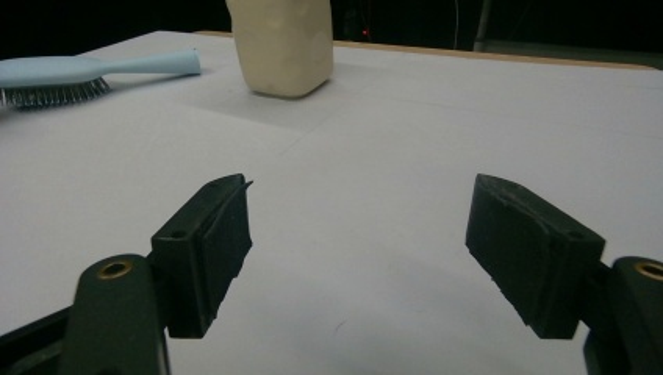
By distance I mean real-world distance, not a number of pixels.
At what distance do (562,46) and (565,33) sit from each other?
48 millimetres

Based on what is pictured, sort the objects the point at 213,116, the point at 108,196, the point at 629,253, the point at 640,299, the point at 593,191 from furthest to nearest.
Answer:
the point at 213,116 > the point at 108,196 > the point at 593,191 > the point at 629,253 > the point at 640,299

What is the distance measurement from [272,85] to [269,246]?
0.671ft

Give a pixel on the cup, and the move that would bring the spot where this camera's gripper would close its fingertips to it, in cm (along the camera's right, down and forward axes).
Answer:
(283, 42), offset (-5.1, -13.7, 19.4)

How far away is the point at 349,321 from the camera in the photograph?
0.148 meters

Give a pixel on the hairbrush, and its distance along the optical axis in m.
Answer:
[77,74], 0.367 m

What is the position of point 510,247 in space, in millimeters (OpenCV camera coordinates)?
(44, 15, 82)

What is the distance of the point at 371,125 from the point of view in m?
0.291

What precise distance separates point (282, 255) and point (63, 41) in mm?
1285

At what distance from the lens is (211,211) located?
0.249 feet

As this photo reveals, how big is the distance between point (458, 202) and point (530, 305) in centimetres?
13.4

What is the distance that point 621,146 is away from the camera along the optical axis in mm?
242

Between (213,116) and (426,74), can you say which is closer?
(213,116)

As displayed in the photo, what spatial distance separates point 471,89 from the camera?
0.339 metres

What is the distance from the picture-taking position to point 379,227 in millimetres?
193

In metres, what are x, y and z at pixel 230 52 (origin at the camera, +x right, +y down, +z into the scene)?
(-0.150, -0.202, 0.508)

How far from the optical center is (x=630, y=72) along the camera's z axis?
0.346 m

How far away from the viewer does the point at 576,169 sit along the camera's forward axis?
0.225 meters

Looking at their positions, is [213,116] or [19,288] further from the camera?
[213,116]
